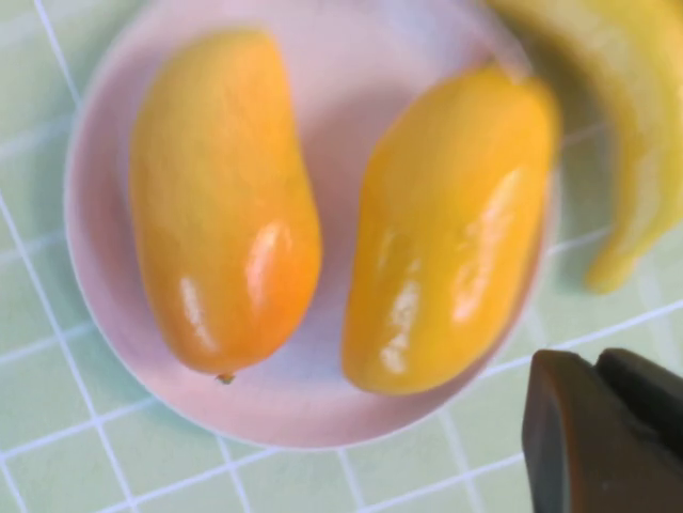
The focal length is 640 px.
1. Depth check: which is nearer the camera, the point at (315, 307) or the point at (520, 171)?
the point at (520, 171)
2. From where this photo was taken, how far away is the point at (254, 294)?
22.0 cm
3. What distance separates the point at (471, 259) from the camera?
21.1 cm
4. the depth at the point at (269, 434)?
27.2 cm
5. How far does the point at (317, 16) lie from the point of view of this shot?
25.7 cm
